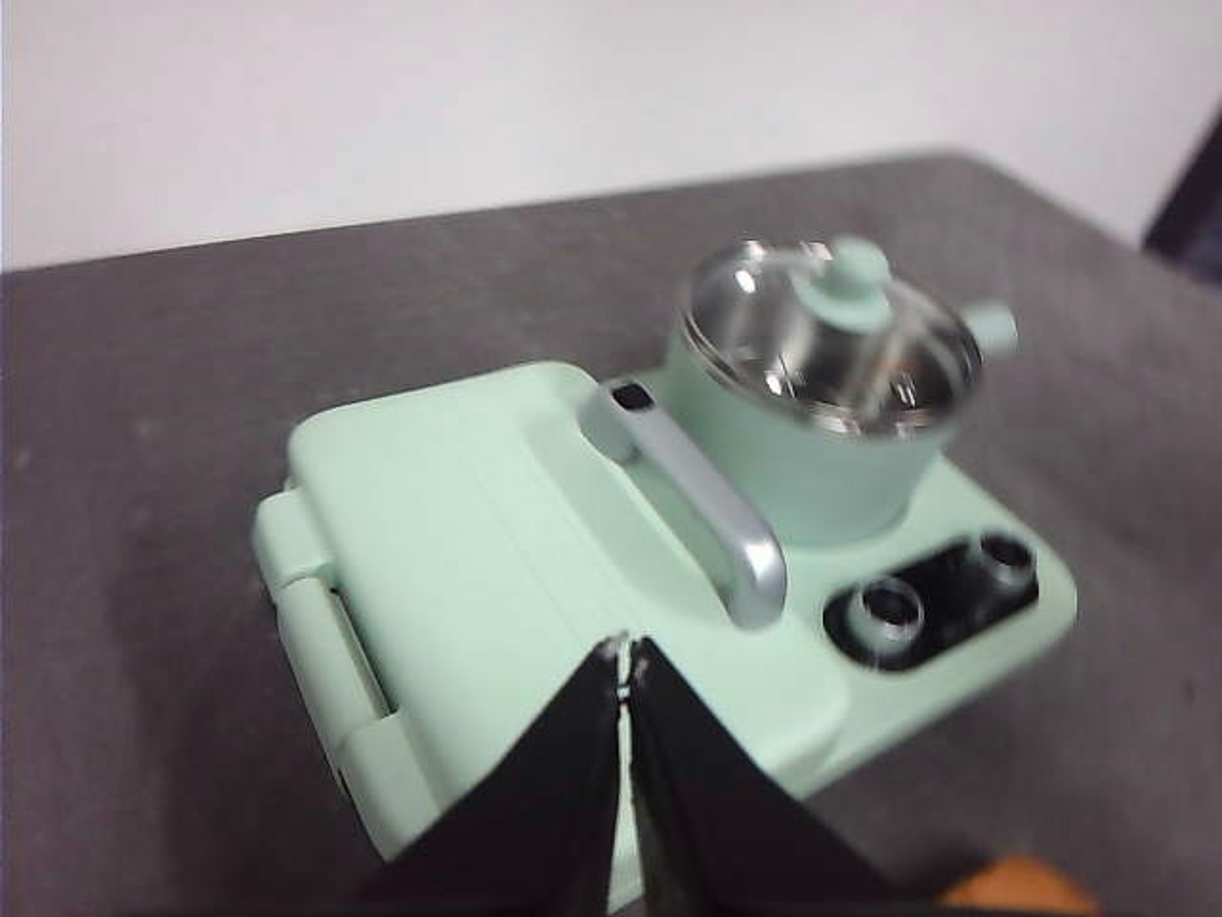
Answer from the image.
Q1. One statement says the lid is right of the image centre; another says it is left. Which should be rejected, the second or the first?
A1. The second

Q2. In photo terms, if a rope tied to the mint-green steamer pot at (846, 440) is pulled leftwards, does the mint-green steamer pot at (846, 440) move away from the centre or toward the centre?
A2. Toward the centre

